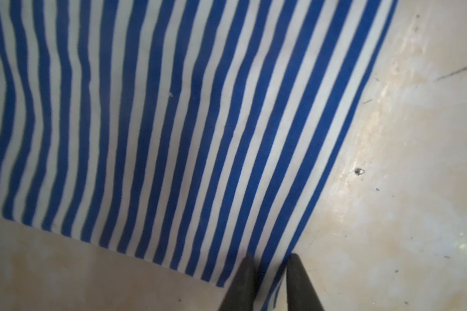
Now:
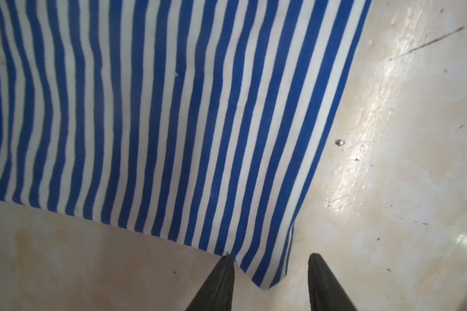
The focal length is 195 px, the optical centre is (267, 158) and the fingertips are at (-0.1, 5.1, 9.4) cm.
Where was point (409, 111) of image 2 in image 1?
[434, 141]
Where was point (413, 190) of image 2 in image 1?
[435, 222]
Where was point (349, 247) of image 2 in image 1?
[365, 279]
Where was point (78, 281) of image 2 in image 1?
[78, 307]
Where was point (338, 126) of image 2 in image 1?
[358, 155]
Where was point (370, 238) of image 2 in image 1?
[387, 270]
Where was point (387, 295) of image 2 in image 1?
out of view
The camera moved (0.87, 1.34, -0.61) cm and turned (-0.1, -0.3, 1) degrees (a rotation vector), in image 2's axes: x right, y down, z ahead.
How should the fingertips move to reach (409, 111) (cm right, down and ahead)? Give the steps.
Same point in image 1: (434, 141)
Lens distortion: small, but non-square pixels can throw off triangulation
Depth ≈ 10.2 cm
Right of the camera ≈ 7.4 cm
Down from the camera ≈ -2.3 cm
Offset = (right, down, depth) - fingertips = (7.4, -2.3, 10.2) - (-0.1, 5.1, 9.4) = (7.5, -7.4, 0.8) cm
Is that point where the fingertips would close? no
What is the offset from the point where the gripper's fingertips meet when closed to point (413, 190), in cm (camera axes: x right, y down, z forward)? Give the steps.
Same point in image 1: (435, 222)
Lens distortion: small
With the camera's turn undone = (435, 222) rotated by (0.1, 0.3, -1) degrees = (438, 219)
Parallax in y = 219 - 190 = 29 px
Pixels from centre = 219 - 158 = 61 px
Depth = (focal length × move down - pixels from centre × move ahead) / parallax = (195 × 1.34 - 61 × (-0.61)) / 29 = (261.3 - (-37.21)) / 29 = 298.51 / 29 = 10.3 cm
Right of the camera = (x - centre x) × depth / focal length = (413 - 267) × 10.3 / 195 = 7.7 cm
Down from the camera = (y - centre y) × depth / focal length = (190 - 158) × 10.3 / 195 = 1.7 cm
Offset = (right, down, depth) - fingertips = (7.7, 1.7, 10.3) - (-0.1, 5.1, 9.4) = (7.8, -3.4, 0.9) cm
Is that point where the fingertips would close? no
